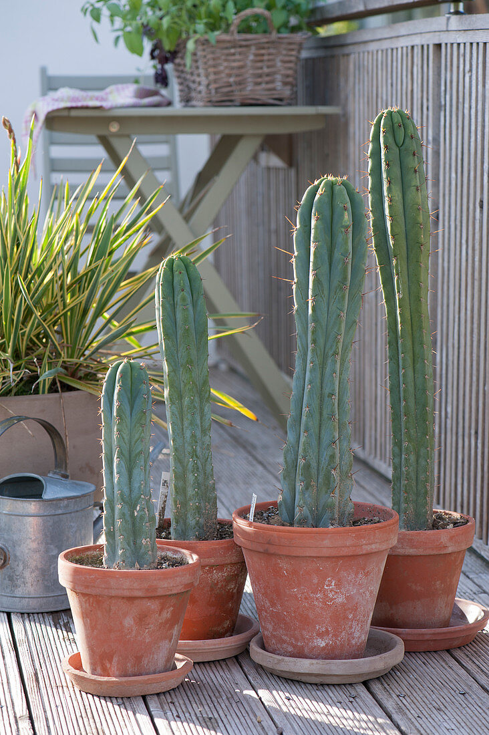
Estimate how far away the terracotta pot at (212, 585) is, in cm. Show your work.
Endpoints: (202, 540), (202, 639)
Physical size ≈ 14.1 cm
Apparent size = 639 − 540 = 99 px
Focal length ≈ 2000 px
Distance = focal length × physical size ÷ apparent size = 2000 × 14.1 ÷ 99 = 284.8 cm
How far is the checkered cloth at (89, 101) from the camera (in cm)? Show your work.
Endpoints: (24, 131), (159, 90)
Physical size ≈ 26.9 cm
Apparent size = √((159 − 24)² + (131 − 90)²) = 141 px
Distance = focal length × physical size ÷ apparent size = 2000 × 26.9 ÷ 141 = 381.6 cm
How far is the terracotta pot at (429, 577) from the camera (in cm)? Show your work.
Endpoints: (448, 512), (414, 628)
Physical size ≈ 17.3 cm
Apparent size = √((448 − 414)² + (628 − 512)²) = 121 px
Distance = focal length × physical size ÷ apparent size = 2000 × 17.3 ÷ 121 = 286.0 cm
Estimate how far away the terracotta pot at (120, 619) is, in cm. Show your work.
Endpoints: (57, 572), (199, 572)
Physical size ≈ 19.1 cm
Apparent size = 199 − 57 = 142 px
Distance = focal length × physical size ÷ apparent size = 2000 × 19.1 ÷ 142 = 269.0 cm
